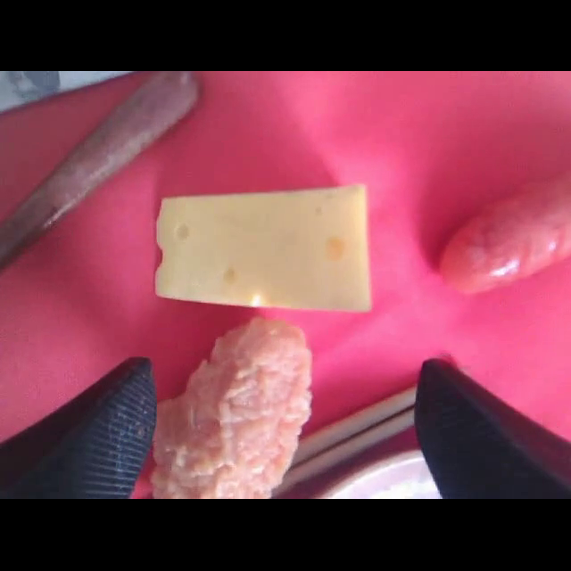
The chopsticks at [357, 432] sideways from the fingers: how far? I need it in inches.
right by 0.9
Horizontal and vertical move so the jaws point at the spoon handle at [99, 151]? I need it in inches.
left by 2.2, up by 2.4
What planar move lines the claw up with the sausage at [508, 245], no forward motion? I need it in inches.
right by 2.8, up by 1.2
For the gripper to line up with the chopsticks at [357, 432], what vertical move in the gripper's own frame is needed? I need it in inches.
down by 1.2
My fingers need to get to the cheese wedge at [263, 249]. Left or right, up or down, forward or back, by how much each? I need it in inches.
left by 0.3, up by 1.4, forward by 0.6
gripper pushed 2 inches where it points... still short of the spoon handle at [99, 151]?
no
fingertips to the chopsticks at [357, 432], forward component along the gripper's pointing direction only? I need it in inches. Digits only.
0.8
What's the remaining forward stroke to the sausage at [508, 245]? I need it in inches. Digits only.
1.3
